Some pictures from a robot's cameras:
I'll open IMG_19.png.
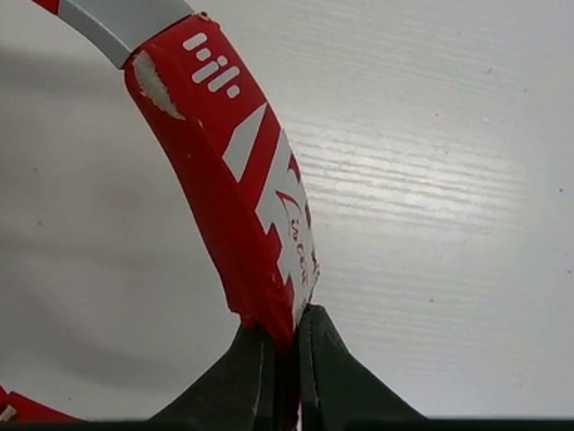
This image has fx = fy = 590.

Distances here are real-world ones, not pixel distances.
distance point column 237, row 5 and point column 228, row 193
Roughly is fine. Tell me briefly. Best guess: 20 cm.
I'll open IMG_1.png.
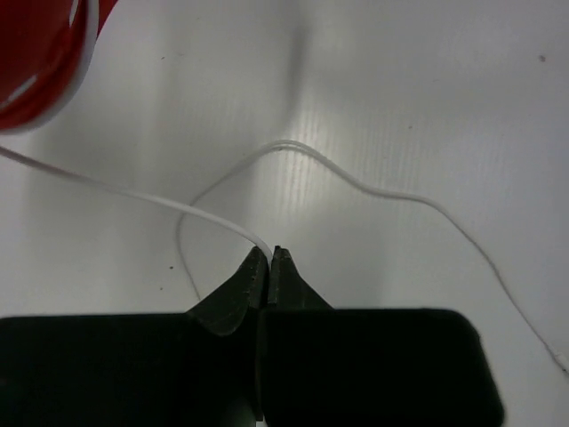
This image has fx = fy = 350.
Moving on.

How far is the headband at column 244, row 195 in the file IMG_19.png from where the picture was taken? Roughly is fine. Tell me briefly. It's roughly 11 cm from the lens.
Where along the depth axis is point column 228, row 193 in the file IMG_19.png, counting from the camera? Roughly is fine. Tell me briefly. Maybe 11 cm.
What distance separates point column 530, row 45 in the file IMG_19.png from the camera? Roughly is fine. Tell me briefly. Roughly 29 cm from the viewpoint.
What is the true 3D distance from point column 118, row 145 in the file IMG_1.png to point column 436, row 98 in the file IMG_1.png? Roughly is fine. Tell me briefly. roughly 23 cm
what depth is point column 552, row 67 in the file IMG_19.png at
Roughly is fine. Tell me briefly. 29 cm, roughly.
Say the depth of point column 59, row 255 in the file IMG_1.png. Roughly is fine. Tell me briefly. It's roughly 26 cm from the lens.
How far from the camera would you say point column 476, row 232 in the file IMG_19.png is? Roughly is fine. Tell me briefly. The depth is 30 cm.
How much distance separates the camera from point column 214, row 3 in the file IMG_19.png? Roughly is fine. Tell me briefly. Close to 28 cm.
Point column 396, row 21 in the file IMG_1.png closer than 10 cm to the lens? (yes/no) no
